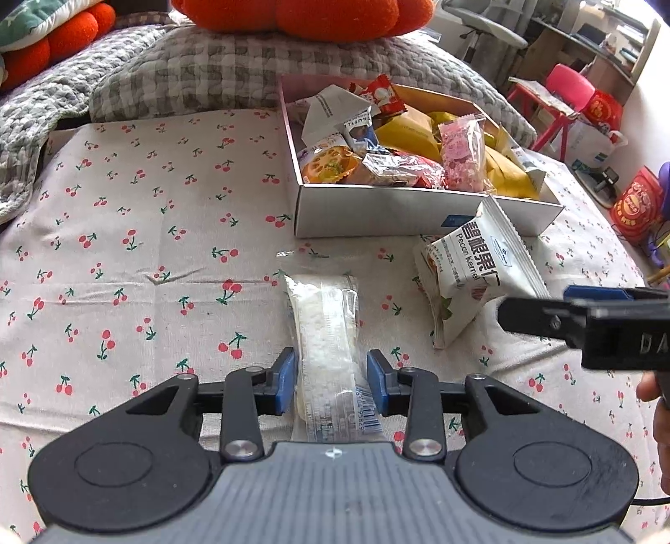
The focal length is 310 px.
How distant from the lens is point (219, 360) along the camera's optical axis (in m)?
0.16

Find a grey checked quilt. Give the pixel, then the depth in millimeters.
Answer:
(235, 70), 265 millimeters

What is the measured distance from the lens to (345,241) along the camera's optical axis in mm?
217

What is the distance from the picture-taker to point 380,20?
0.25m

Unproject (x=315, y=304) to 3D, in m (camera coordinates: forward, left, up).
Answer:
(0.163, 0.009, -0.010)

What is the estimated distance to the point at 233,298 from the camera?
0.18 meters

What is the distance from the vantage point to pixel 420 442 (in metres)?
0.06

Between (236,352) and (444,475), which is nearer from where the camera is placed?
(444,475)

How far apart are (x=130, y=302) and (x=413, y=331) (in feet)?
0.58

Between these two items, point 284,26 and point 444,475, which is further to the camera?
point 284,26

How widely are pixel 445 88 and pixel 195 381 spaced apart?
42.3 cm

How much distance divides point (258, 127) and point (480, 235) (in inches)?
9.31

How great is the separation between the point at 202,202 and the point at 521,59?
7.826 feet

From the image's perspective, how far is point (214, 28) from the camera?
0.25 metres

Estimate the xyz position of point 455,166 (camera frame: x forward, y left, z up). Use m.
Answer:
(0.230, -0.102, 0.097)

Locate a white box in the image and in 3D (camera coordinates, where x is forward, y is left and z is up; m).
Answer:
(377, 213), at (0.201, -0.030, 0.047)

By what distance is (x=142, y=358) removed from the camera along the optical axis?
15.0 centimetres

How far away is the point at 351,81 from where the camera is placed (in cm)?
28.8

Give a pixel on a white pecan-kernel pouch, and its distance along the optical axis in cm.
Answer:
[468, 272], 16.2 cm

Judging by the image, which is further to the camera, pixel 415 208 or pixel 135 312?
pixel 415 208
